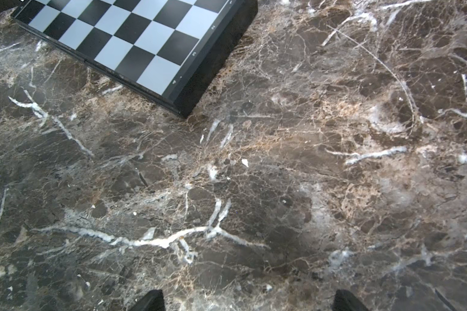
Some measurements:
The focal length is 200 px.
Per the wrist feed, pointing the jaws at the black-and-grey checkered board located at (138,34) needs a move up.
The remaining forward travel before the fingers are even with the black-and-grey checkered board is 0.187 metres.
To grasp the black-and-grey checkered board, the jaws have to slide left.
